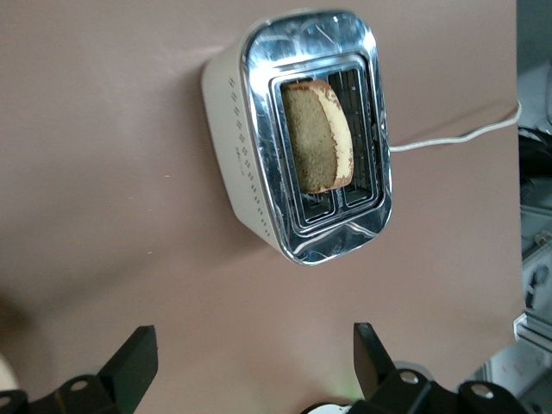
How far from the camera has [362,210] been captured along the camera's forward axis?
0.374m

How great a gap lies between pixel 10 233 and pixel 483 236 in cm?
87.1

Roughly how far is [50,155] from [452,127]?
0.667 m

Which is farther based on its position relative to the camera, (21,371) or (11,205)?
(21,371)

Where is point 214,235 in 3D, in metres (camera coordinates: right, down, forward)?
(-0.094, 0.039, 0.492)

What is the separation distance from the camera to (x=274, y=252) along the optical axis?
1.773ft

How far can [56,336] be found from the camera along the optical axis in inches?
16.97

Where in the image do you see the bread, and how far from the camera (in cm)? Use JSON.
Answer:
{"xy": [318, 137], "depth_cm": 30.4}

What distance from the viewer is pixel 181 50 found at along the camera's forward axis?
16.57 inches

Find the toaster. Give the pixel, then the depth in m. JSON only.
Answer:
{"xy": [235, 138], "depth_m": 0.353}

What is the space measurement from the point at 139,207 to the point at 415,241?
1.703 feet

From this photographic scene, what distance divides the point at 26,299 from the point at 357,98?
1.504 feet

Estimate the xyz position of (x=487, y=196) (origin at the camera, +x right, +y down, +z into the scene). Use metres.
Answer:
(0.466, -0.027, 0.736)

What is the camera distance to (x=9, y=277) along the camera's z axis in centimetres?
39.6

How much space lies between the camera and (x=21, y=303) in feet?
1.334

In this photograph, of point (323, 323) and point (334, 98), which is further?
point (323, 323)

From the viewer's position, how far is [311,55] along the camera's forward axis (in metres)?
0.304

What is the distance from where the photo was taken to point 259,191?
0.335 metres

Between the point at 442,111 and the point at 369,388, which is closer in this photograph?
the point at 369,388
